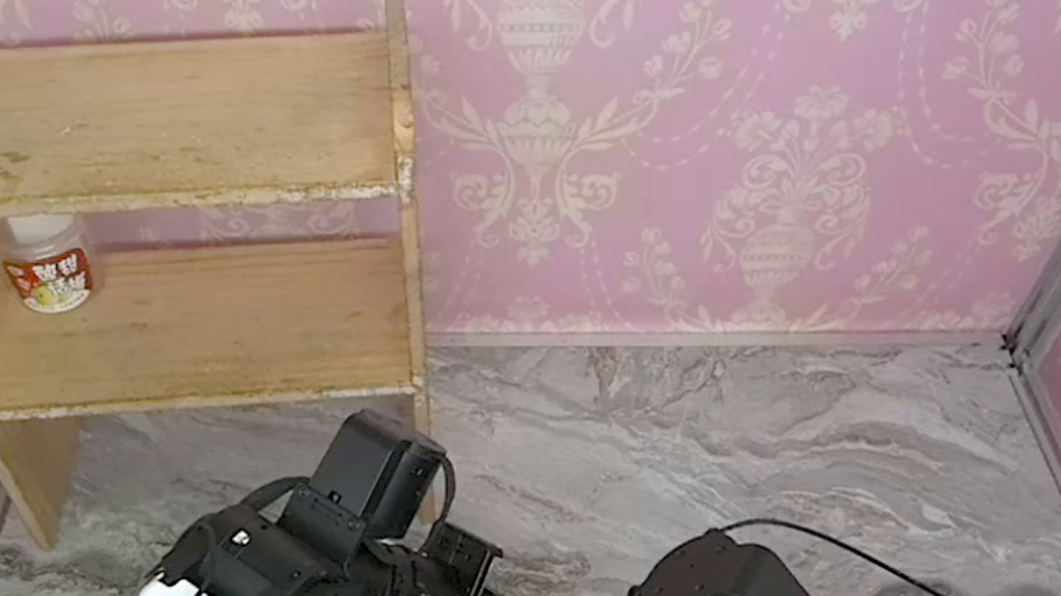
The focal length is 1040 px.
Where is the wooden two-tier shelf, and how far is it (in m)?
(165, 224), 1.157 m
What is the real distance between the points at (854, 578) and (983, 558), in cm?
13.7
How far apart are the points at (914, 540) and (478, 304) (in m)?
0.545
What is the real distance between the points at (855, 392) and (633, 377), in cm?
25.4
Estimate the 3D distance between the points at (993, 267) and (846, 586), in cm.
44.9
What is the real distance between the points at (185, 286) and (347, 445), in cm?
49.3
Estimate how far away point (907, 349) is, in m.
1.235
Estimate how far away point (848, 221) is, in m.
1.145
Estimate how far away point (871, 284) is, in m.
1.213
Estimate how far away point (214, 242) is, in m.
1.169
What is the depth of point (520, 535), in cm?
106.4
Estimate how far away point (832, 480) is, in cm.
111.0
